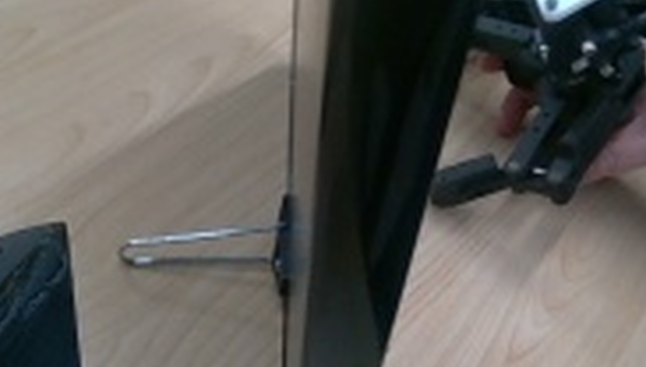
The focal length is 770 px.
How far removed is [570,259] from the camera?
433mm

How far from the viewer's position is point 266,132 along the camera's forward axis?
404 mm

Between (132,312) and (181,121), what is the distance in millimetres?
114

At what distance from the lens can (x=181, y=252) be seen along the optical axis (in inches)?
13.27

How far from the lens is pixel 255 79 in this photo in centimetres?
42.7

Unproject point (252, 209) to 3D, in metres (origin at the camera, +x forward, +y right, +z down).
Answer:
(0.368, -0.034, 0.013)

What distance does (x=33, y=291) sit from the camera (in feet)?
0.28

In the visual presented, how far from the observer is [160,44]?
416 millimetres

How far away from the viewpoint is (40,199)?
1.072 ft

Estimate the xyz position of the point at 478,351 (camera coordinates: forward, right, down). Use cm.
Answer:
(36.6, 7.5, 8.1)

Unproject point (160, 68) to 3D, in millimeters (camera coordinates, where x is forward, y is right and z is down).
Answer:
(404, -85, -59)

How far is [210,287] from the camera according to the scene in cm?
33.1

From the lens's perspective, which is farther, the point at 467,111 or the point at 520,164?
the point at 467,111

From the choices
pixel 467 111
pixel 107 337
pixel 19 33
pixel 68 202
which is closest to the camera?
pixel 107 337

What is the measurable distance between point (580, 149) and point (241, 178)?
0.17m

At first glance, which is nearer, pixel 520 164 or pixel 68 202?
pixel 68 202

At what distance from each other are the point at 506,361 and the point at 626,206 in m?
0.17

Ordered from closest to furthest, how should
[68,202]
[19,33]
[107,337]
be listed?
[107,337] < [68,202] < [19,33]

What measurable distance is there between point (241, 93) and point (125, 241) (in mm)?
120

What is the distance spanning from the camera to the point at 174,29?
1.400 ft

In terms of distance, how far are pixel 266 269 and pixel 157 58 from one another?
0.444 ft

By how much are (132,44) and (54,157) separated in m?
0.09

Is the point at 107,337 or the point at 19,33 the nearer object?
the point at 107,337
